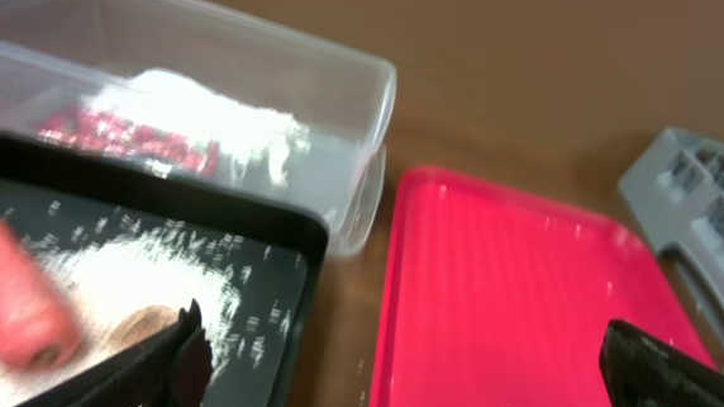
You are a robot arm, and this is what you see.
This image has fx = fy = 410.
How far away is the black tray located at 99,188 from the hand's fingertips? Reply in plain English. The black tray located at 99,188 is 31.0 cm away.
Exercise: find the lateral displacement from the fingertips to the red tray located at 515,269. Reply in plain English. Roughly 10.6 cm to the right for the red tray located at 515,269.
Along the approach direction, how far is the red tray located at 515,269 past the fingertips? Reply in plain English. Approx. 25.3 cm.
